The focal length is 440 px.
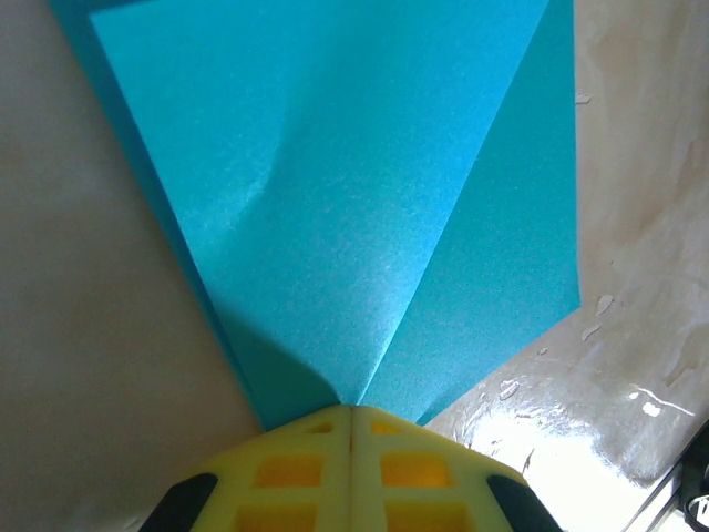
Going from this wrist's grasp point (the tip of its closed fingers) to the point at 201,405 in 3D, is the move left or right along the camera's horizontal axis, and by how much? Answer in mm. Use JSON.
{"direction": "left", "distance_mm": 26}

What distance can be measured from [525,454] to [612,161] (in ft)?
0.31

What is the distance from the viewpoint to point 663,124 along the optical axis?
0.13 m

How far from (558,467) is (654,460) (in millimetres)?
97

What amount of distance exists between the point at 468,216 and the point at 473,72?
0.03 meters

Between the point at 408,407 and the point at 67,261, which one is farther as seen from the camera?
the point at 408,407

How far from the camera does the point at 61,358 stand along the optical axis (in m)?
0.06

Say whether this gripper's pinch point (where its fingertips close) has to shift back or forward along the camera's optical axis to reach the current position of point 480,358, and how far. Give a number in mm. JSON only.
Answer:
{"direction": "forward", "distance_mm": 19}

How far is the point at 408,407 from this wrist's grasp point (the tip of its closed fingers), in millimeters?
16

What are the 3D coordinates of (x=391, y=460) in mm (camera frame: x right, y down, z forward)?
(7, 32, 72)

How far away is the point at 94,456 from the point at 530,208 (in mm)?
102

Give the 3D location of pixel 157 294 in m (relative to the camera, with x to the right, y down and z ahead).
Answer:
(-0.029, 0.004, 0.066)

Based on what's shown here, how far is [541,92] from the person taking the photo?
95 mm

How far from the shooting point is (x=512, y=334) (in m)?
0.12

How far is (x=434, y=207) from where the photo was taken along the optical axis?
88 mm

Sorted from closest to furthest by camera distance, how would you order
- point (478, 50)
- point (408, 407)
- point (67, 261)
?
point (67, 261), point (478, 50), point (408, 407)

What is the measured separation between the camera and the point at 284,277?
7.4 cm

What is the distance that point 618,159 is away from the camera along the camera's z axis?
0.401 ft

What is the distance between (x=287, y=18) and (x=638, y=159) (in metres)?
0.12

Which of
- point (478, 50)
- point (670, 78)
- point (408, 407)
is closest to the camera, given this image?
point (478, 50)

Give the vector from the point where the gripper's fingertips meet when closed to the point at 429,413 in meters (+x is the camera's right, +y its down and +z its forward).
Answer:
(0.020, 0.002, 0.014)

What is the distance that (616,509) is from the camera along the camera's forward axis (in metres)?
0.21

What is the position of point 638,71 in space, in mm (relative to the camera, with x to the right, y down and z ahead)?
(78, -53, 115)

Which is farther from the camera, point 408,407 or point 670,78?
point 670,78

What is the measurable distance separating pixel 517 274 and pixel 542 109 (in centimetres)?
3.9

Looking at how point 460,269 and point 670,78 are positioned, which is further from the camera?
point 670,78

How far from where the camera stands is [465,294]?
0.10 m
